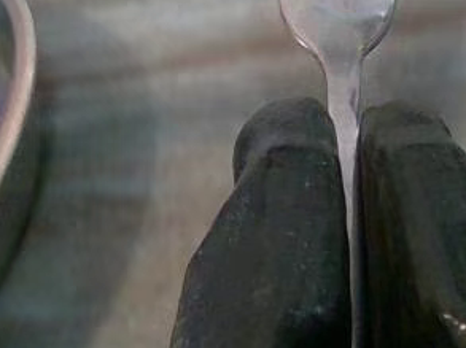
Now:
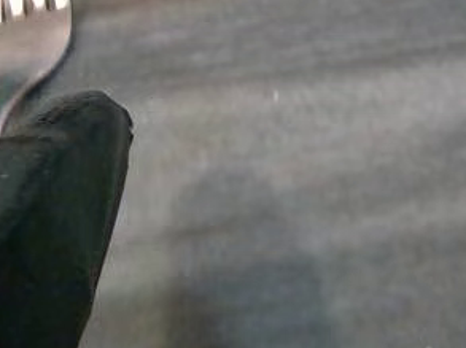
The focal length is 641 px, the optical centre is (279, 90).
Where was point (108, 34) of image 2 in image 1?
[415, 59]
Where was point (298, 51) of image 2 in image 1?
out of view
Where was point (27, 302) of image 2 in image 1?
on the gripper
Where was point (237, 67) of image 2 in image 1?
out of view
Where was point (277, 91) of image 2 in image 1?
out of view
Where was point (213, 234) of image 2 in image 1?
out of view
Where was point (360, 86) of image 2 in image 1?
out of view
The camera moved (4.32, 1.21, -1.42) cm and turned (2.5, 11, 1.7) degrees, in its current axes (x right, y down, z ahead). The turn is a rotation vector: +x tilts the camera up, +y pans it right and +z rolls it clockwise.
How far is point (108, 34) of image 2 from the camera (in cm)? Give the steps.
Same point in image 1: (415, 59)
Lens distortion: small
Corrected for the turn = (415, 59) rotated by (-2.5, -11, -1.7) degrees = (289, 85)
Parallax in x = 289 − 108 = 181 px
Pixels from centre = 289 − 279 = 10 px
Depth = (focal length × move right − pixels from centre × move ahead) / parallax = (641 × 4.32 − 10 × (-1.42)) / 181 = (2769.12 − (-14.2)) / 181 = 2783.32 / 181 = 15.4 cm
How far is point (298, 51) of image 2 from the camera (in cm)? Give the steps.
Same point in image 1: out of view, so can't triangulate
Estimated depth ≈ 13.6 cm
